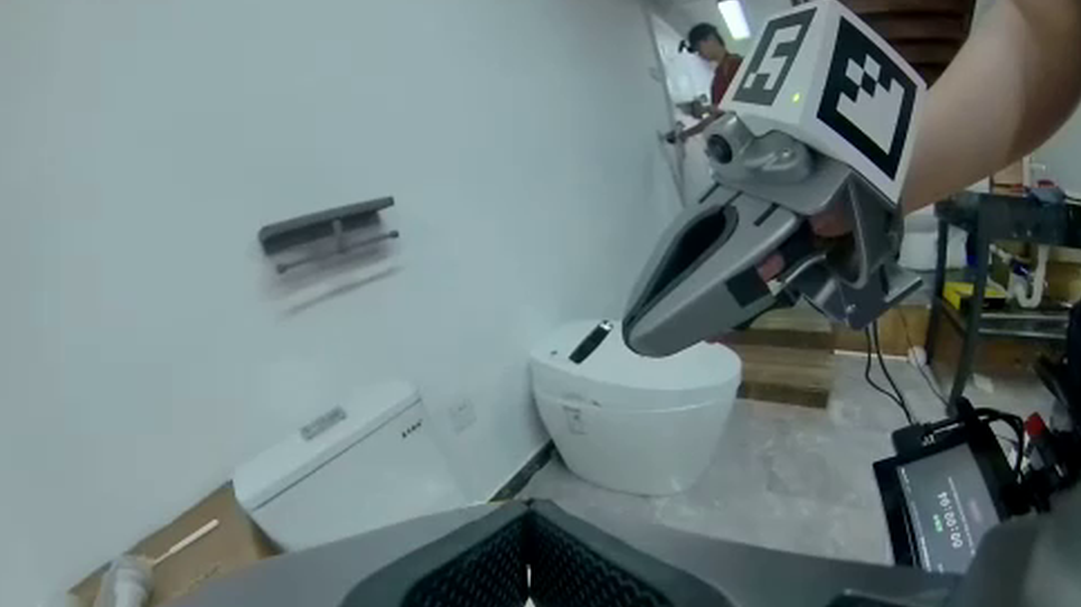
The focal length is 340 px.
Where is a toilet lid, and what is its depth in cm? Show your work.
Location: (612, 377)
Edge pixels: (533, 358), (738, 372)
Span in pixels = √((738 - 533)² + (372 - 358)²) = 205 px
True span ≈ 62.9 cm
Distance = focal length · true span / span in pixels = 340 · 62.9 / 205 = 104.3 cm
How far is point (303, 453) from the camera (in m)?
0.480
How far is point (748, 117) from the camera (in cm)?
12.7
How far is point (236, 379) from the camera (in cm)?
56.7
